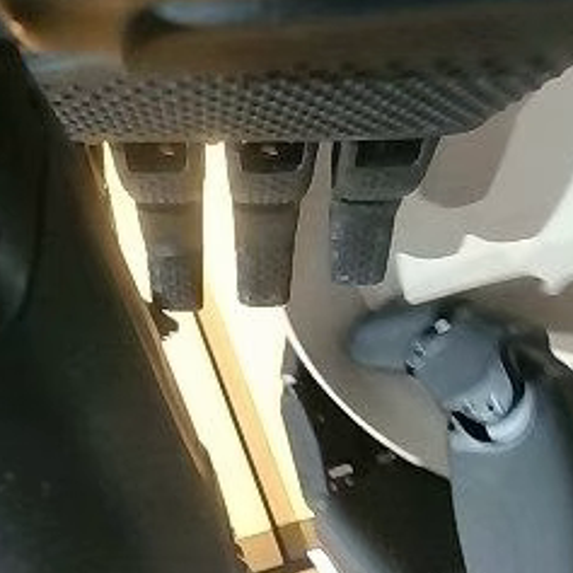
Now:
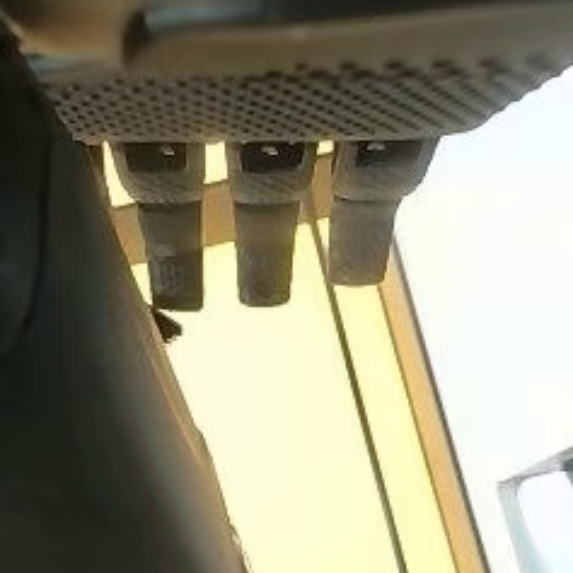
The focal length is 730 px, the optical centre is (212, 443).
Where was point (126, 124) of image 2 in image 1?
on the gripper
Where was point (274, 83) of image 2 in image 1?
on the gripper
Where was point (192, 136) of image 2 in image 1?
on the gripper
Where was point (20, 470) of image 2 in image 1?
on the gripper
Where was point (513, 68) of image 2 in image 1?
on the gripper
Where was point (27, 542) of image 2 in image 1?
on the gripper
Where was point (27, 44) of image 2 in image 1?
on the gripper
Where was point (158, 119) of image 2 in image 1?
on the gripper
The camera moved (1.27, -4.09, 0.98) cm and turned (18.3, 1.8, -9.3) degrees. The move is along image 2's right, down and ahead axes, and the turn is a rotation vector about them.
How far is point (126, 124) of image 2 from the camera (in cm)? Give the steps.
In image 1: it moves with the camera, so can't triangulate
Estimated depth ≈ 7.8 cm
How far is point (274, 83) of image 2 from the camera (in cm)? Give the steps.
In image 1: it moves with the camera, so can't triangulate
Estimated depth ≈ 6.5 cm
